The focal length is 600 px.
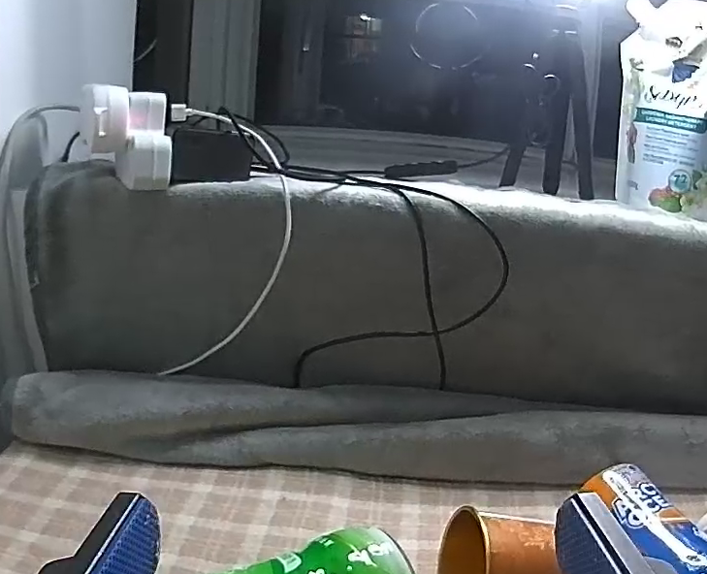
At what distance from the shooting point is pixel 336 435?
418mm

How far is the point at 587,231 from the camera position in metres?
0.412

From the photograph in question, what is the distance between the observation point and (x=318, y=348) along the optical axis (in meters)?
0.444

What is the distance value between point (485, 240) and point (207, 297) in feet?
0.685

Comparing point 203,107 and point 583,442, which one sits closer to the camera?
point 583,442

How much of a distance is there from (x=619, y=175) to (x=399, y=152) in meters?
0.679

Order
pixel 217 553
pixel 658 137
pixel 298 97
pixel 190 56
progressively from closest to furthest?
1. pixel 217 553
2. pixel 658 137
3. pixel 190 56
4. pixel 298 97

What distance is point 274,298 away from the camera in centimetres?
43.7

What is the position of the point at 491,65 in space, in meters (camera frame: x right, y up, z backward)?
(0.281, 0.461, -1.152)

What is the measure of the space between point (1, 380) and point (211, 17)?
32.86 inches

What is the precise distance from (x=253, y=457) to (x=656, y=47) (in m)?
0.525

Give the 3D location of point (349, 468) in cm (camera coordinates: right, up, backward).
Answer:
(-0.3, -13.1, -41.8)

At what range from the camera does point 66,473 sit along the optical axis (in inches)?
15.28

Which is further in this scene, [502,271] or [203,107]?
[203,107]

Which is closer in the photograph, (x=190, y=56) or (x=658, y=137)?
(x=658, y=137)

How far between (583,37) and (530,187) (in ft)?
0.502

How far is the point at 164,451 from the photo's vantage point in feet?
1.349

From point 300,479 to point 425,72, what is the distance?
973 millimetres

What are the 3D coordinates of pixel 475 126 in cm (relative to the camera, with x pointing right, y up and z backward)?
(25.2, 33.7, -119.6)

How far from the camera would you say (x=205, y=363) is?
17.96 inches

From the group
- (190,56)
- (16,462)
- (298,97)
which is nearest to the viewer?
(16,462)

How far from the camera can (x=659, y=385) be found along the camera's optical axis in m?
0.434

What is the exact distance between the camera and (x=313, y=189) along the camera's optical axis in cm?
42.7
